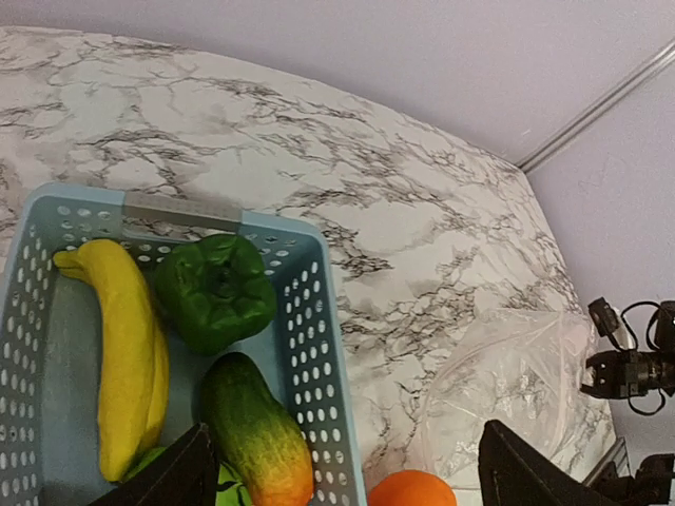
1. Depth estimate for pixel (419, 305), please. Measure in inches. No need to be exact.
16in
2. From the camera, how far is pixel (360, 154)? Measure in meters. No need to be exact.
0.48m
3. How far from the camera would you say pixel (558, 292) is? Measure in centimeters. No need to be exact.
63cm
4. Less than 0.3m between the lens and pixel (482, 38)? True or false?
False
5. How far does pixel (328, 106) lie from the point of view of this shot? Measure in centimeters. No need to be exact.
49cm
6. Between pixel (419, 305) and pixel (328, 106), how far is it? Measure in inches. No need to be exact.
12in
